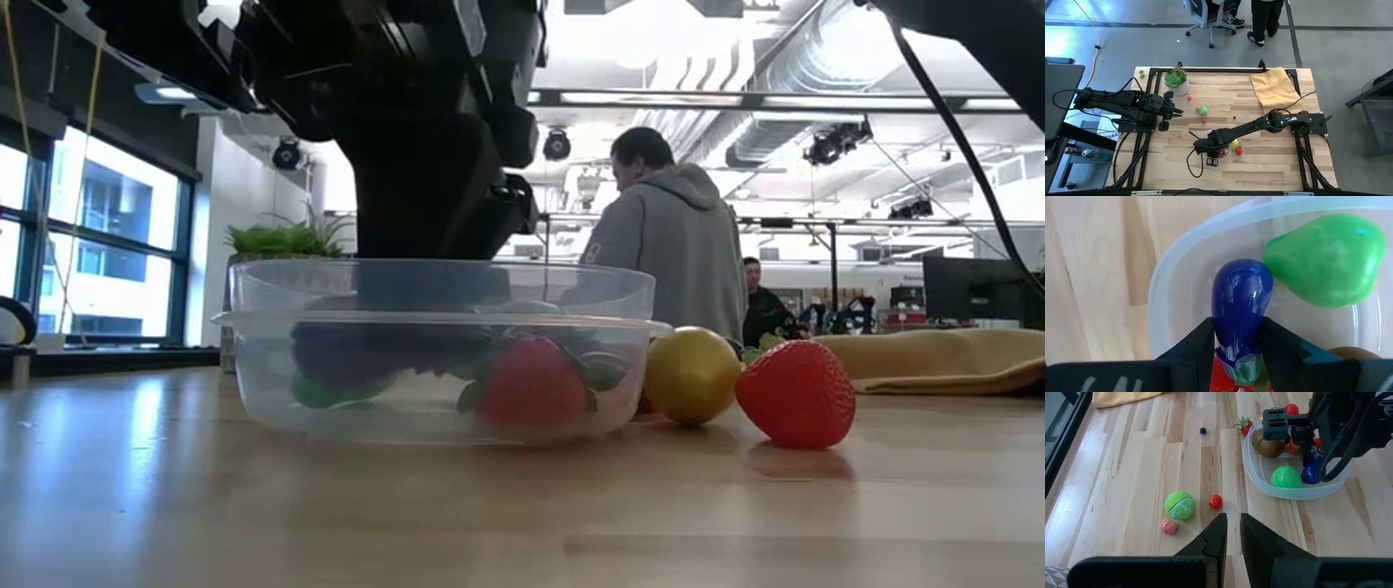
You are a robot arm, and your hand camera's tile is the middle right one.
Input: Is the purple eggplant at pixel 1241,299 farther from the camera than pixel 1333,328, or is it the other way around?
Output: Pixel 1333,328, I'd say.
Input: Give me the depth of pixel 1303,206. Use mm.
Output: About 117 mm.
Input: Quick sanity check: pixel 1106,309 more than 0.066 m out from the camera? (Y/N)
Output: Y
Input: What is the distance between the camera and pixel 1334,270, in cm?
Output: Maybe 8.4 cm.
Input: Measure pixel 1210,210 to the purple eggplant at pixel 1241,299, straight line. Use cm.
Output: 7.8 cm or so.
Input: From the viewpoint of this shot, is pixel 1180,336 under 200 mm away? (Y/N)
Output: Y
